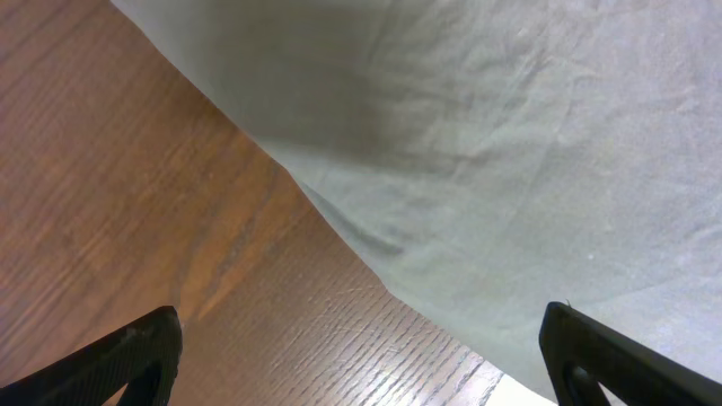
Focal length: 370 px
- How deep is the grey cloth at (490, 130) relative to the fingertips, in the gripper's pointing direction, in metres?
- Around 0.112 metres.
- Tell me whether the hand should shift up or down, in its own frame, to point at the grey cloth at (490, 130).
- Up.
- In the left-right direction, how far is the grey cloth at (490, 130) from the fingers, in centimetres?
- 6.6 centimetres to the right.
